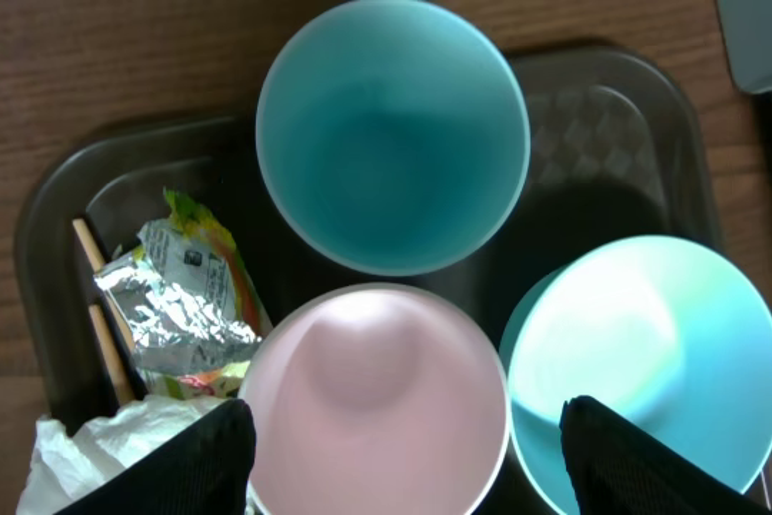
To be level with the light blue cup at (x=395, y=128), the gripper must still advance 13.3 centimetres.
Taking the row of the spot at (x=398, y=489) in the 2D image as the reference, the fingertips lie above it.
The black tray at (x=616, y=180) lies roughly 18.3 centimetres from the fingertips.
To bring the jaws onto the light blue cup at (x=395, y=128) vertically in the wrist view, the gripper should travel 3.5 centimetres up.
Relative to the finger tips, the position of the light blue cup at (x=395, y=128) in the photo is higher.
